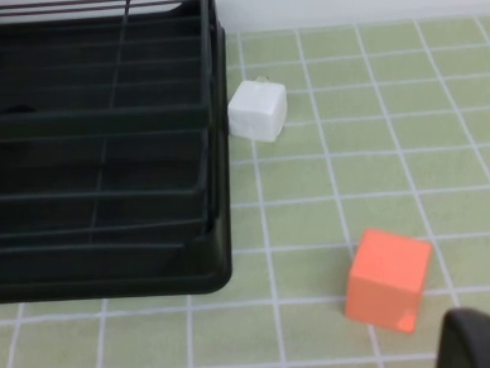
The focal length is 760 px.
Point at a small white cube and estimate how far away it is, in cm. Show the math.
Location: (258, 109)
Endpoints: (253, 141), (260, 82)
Apparent size = sqrt((260 - 253)^2 + (141 - 82)^2) = 59 px
Physical size: about 4.6 cm
Distance = focal length * physical size / apparent size = 760 * 4.6 / 59 = 59.3 cm
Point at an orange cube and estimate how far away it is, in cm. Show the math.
Location: (388, 277)
Endpoints: (375, 326), (398, 235)
Apparent size = sqrt((398 - 375)^2 + (326 - 235)^2) = 94 px
Physical size: about 5.3 cm
Distance = focal length * physical size / apparent size = 760 * 5.3 / 94 = 42.9 cm
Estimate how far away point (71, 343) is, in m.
0.45
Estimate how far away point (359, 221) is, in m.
0.50
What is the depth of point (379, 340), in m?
0.43
